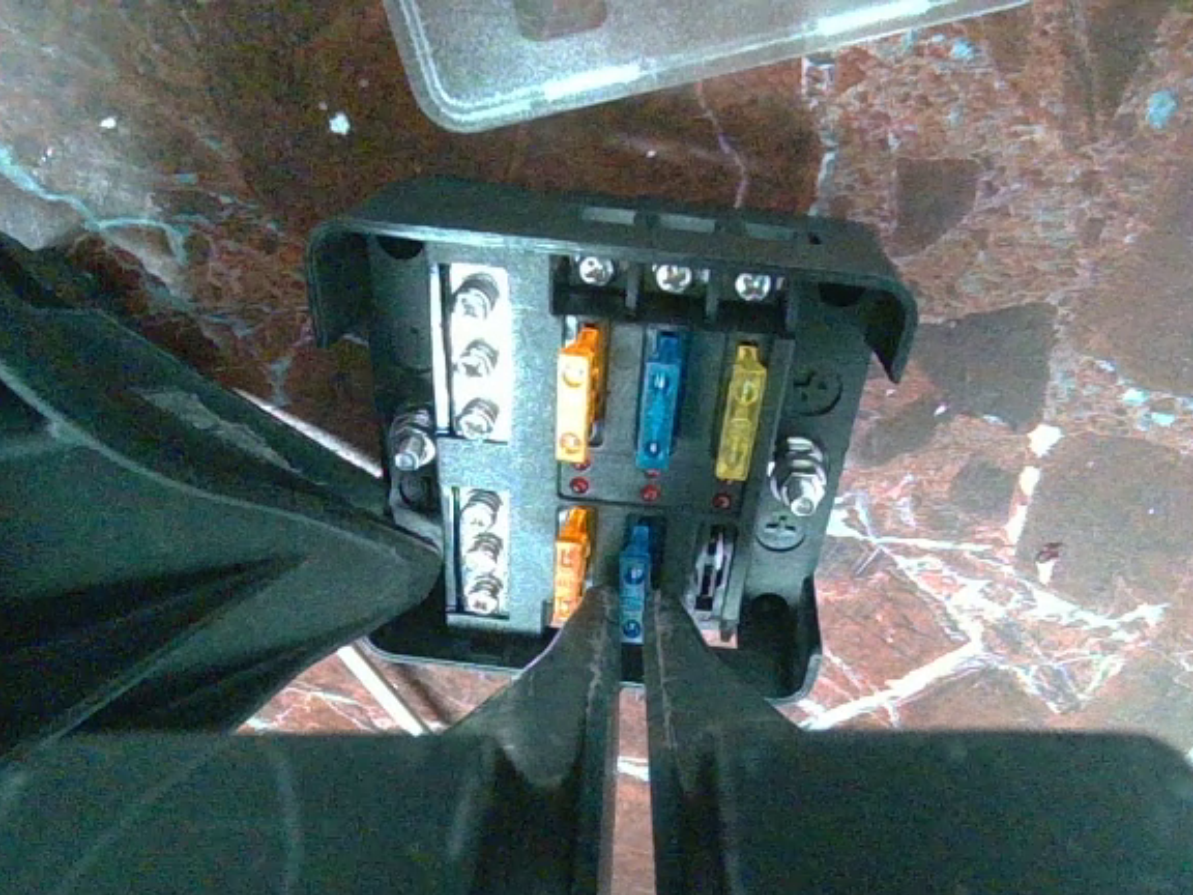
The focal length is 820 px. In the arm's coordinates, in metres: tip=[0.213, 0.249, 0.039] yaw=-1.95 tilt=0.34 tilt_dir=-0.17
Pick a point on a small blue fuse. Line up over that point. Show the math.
Small blue fuse: pixel (636, 570)
Where the gripper would land: (625, 516)
Offset right in the picture ≈ 0.005 m
Offset up in the picture ≈ 0.009 m (measured in the arm's xy plane; from this camera angle, the point appears below the landing spot)
Picture right, in the arm's axes = (cos(yaw), sin(yaw)) = (cos(-1.95), sin(-1.95)) = (-0.370, -0.929)
Picture up, in the arm's axes = (-sin(yaw), cos(yaw)) = (0.929, -0.370)
Move = offset right × picture right + offset up × picture up = 0.005 × (-0.370, -0.929) + 0.009 × (0.929, -0.370) = (0.007, -0.008) m
Target = tip + move = (0.213, 0.249) + (0.007, -0.008) = (0.220, 0.241) m
Length of the move = √(0.007² + (-0.008)²) = 0.011 m
Lined up already (within 0.02 m)? 0.011 < 0.02, so yes
